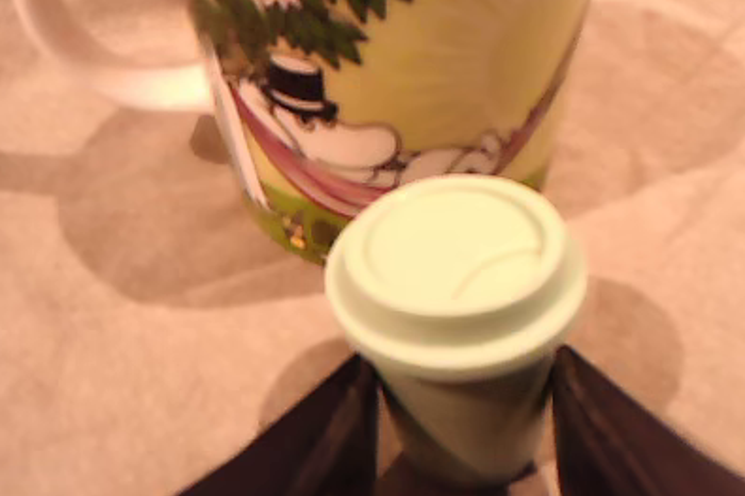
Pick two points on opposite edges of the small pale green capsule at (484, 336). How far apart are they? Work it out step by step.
Real size ≈ 4.5 cm
Endpoints: (406, 185), (538, 441)
Size in pixels = sqrt((538 - 406)^2 + (441 - 185)^2) = 288 px
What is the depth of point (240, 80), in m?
0.146
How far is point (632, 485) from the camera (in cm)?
8.6
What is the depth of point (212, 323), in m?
0.159
